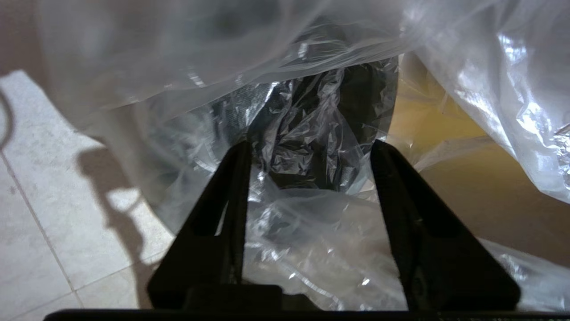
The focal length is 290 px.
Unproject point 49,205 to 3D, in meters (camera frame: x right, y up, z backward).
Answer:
(-0.321, -0.059, -0.402)

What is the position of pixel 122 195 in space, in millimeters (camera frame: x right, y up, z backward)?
(-249, -52, -458)

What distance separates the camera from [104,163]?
16.81 inches

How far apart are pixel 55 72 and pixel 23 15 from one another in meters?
0.06

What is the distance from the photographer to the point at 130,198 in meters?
0.47

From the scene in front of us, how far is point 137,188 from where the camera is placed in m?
0.47

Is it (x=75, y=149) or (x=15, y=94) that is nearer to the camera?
(x=15, y=94)

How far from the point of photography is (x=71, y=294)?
0.46 metres

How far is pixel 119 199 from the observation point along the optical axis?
457mm

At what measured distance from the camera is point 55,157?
0.39 m

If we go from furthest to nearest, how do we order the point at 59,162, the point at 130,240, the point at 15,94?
1. the point at 130,240
2. the point at 59,162
3. the point at 15,94

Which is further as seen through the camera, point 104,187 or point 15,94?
point 104,187

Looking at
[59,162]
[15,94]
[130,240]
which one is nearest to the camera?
[15,94]

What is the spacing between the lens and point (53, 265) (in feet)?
1.42

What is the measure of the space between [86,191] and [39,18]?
0.23m

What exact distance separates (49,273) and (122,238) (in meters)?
0.10

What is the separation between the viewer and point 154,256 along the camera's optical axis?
0.53m

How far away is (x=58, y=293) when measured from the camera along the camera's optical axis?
1.476ft

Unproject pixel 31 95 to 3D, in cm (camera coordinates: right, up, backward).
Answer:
(-30.2, 8.2, -35.2)

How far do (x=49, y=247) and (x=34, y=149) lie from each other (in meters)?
0.15

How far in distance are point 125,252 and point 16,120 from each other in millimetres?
256

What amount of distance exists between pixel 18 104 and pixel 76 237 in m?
0.20
